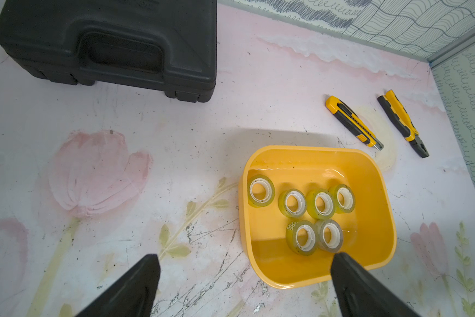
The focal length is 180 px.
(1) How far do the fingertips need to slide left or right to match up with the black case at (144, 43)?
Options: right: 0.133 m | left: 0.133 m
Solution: left: 0.133 m
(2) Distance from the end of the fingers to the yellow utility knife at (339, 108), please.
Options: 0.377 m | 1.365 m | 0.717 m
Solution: 0.377 m
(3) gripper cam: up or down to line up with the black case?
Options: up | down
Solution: up
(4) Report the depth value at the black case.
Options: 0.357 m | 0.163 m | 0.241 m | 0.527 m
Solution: 0.241 m
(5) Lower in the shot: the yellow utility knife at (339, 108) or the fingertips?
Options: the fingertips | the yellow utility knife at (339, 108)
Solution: the fingertips
